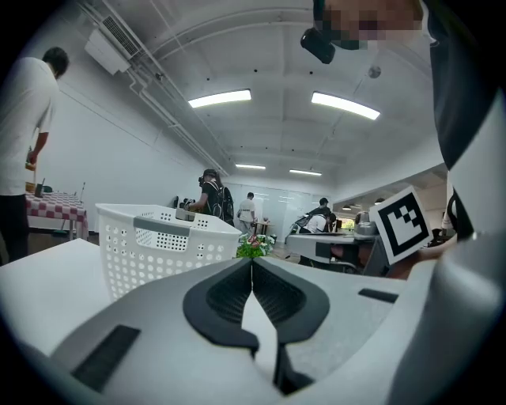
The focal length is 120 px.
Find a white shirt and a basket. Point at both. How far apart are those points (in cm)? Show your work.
White shirt: at (247, 207), depth: about 351.8 cm
Basket: at (199, 242), depth: about 16.8 cm
Gap in the image plane: about 17.5 cm
Depth gap = 351.8 - 16.8 = 335.0 cm
Total distance = sqrt(gap in the image plane^2 + depth gap^2) = sqrt(17.5^2 + 335.0^2) = 335.5 cm
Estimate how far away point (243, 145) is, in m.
4.600
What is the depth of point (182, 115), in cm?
268.4
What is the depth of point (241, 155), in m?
5.282
